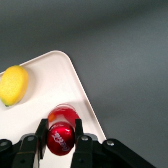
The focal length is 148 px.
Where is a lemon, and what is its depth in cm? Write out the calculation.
Location: (13, 84)
Edges: (4, 103), (22, 67)
Span in the image = sqrt((22 - 4)^2 + (103 - 67)^2) = 40 px
Real span: about 8.2 cm
Depth = focal length * real span / span in the image = 148 * 8.2 / 40 = 30.3 cm
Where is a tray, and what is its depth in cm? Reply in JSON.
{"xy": [57, 72], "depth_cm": 33.9}
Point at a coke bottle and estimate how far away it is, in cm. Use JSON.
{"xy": [60, 134], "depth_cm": 12.9}
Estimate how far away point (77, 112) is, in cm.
33.2
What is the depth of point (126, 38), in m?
0.358
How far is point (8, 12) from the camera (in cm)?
34.7
